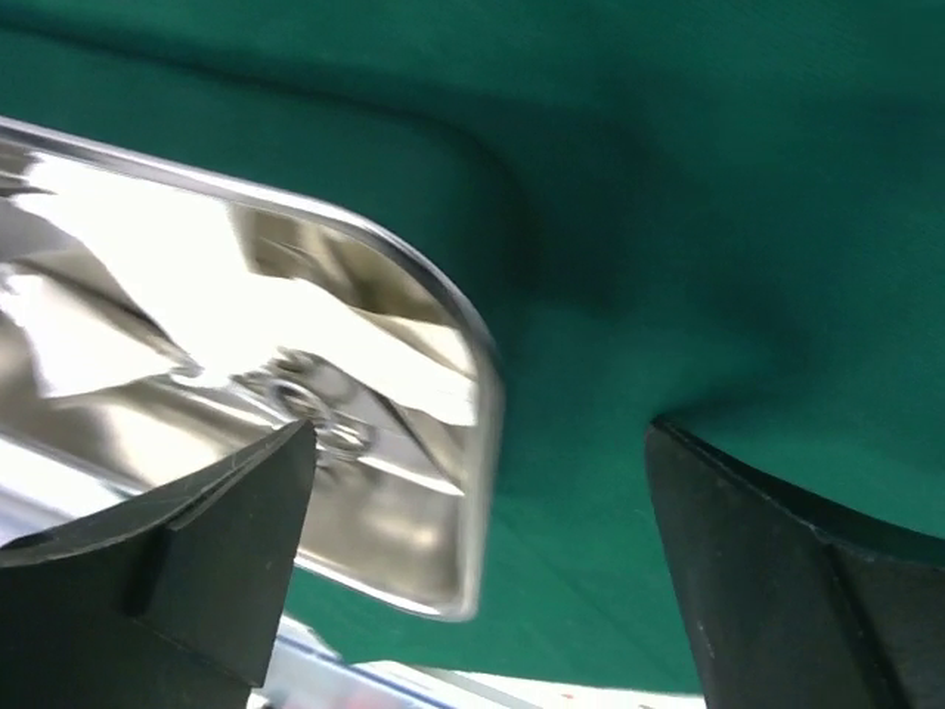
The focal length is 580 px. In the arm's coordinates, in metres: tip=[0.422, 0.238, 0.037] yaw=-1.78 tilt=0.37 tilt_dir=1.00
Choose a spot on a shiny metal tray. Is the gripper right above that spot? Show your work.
Shiny metal tray: at (399, 508)
Going straight down, the gripper lands at: (506, 375)
Offset right in the picture ≈ -0.038 m
Offset up in the picture ≈ -0.073 m
Picture right, in the arm's axes = (cos(yaw), sin(yaw)) = (cos(-1.78), sin(-1.78)) = (-0.208, -0.978)
Picture up, in the arm's axes = (-sin(yaw), cos(yaw)) = (0.978, -0.208)
Move = offset right × picture right + offset up × picture up = -0.038 × (-0.208, -0.978) + (-0.073) × (0.978, -0.208) = (-0.063, 0.052) m
Goal = tip + move = (0.422, 0.238) + (-0.063, 0.052) = (0.359, 0.290) m
Length of the move = √((-0.063)² + 0.052²) = 0.082 m
Lined up (within 0.02 m)? 0.082 ≥ 0.02, so no
